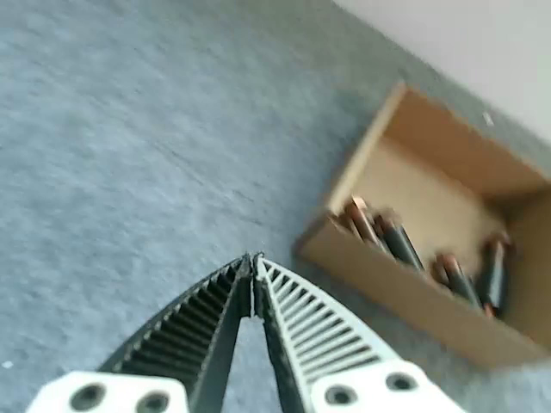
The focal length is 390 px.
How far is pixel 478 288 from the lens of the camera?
26.3 centimetres

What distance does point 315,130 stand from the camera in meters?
0.30

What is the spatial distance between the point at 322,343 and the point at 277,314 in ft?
0.05

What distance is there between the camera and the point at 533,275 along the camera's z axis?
0.25 meters

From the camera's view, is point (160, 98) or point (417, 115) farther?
point (417, 115)

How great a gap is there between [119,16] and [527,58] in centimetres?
37.5

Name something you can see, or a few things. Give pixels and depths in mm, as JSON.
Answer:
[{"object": "box", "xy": [405, 293], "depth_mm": 219}]

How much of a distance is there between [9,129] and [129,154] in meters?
0.07

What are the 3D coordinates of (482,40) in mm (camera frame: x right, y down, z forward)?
(205, -164, 387)

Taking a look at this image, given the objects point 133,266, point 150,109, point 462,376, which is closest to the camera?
point 133,266

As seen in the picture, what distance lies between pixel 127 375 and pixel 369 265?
15.8cm

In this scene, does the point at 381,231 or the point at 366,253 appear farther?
the point at 381,231

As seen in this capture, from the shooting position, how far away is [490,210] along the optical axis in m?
0.32

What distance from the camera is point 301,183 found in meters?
0.27

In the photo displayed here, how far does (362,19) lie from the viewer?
426 millimetres

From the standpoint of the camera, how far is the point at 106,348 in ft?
0.60

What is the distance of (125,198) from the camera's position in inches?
8.85

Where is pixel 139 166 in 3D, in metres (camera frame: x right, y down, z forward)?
(-0.084, -0.024, 0.239)
